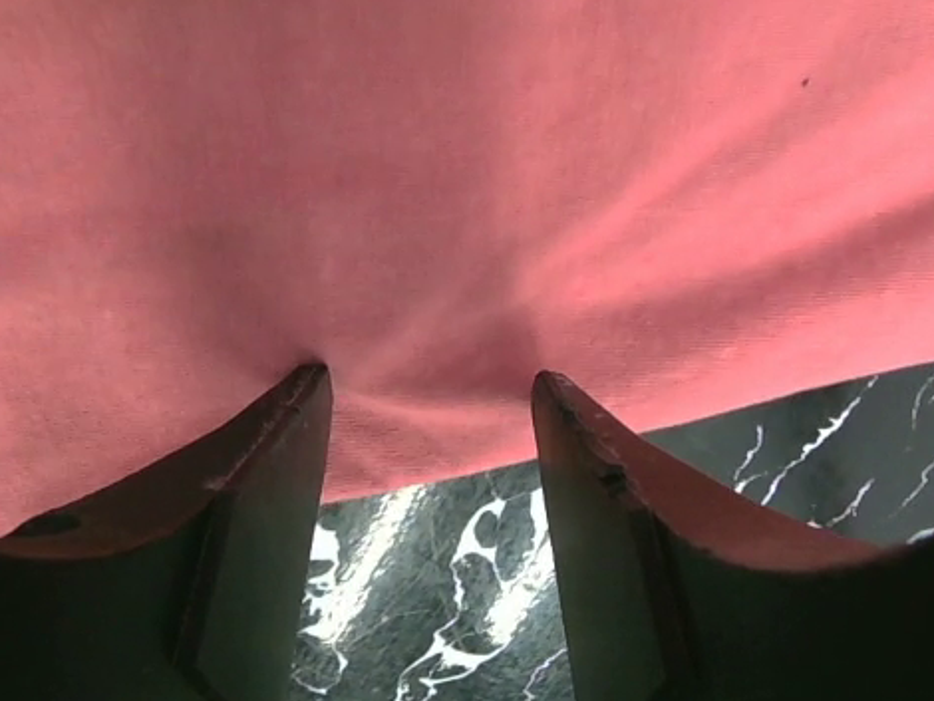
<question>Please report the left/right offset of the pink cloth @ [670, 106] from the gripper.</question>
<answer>4.2cm to the right</answer>
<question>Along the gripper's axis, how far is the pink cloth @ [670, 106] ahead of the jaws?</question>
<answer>3.1cm</answer>
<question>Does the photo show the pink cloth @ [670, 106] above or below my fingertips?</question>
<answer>above</answer>
